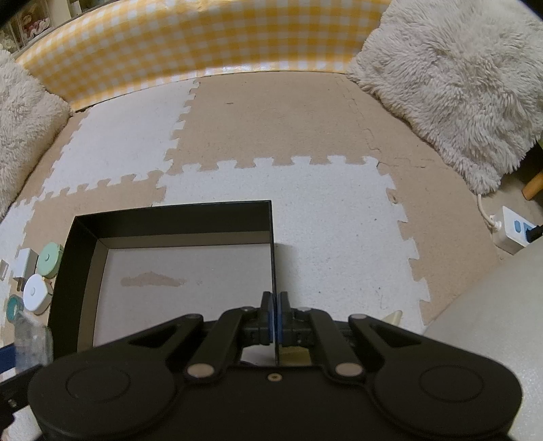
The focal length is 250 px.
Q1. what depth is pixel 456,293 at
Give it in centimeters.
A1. About 21.8 centimeters from the camera.

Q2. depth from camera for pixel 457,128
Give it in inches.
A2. The depth is 10.7 inches.

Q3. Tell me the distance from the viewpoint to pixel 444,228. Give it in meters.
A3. Maybe 0.258 meters.

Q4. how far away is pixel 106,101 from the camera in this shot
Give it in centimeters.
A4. Depth: 43.6 centimeters.

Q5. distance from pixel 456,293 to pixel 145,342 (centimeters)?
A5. 28.3 centimeters or so.

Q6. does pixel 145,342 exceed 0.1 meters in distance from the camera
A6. no

